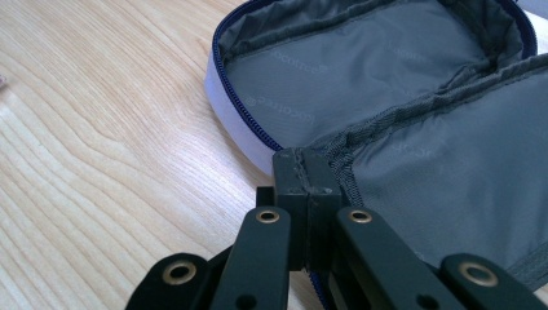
Give an estimate of the distance between the open pouch at [362, 71] and point [23, 132].
Answer:
Roughly 219 millimetres.
Give an estimate of the distance between point [159, 235] and point [368, 80].
Answer:
Roughly 164 millimetres.
How far does the camera sit from the open pouch at [362, 71]?
Answer:
Roughly 199 millimetres.
What distance is point [370, 82] from the camera at?
Answer:
Roughly 196 millimetres.
